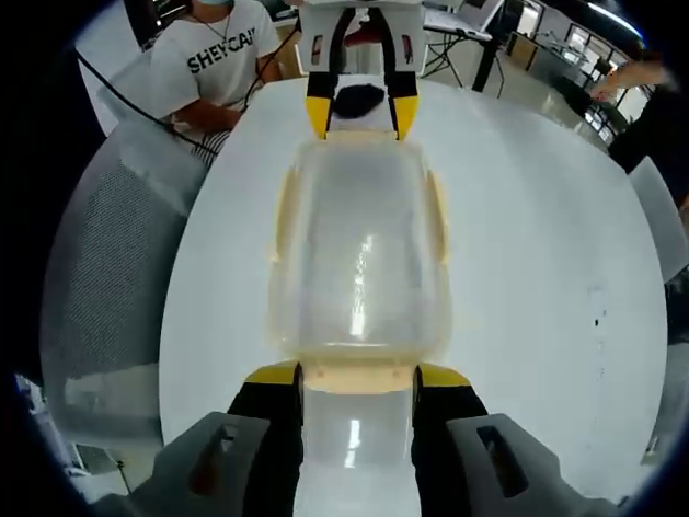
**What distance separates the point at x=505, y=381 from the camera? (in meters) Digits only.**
0.167

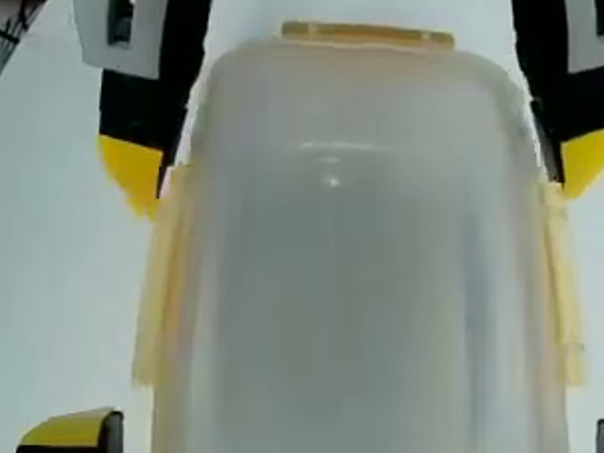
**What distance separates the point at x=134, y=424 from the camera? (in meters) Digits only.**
0.155

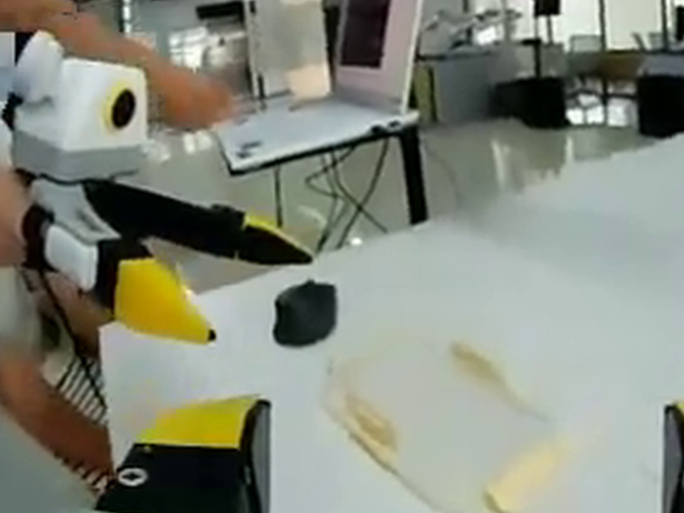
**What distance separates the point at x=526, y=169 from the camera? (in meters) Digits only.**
3.271

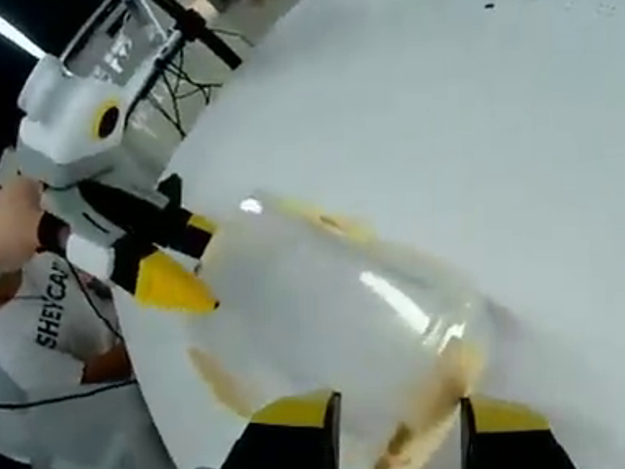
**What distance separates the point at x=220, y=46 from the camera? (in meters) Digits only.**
0.754

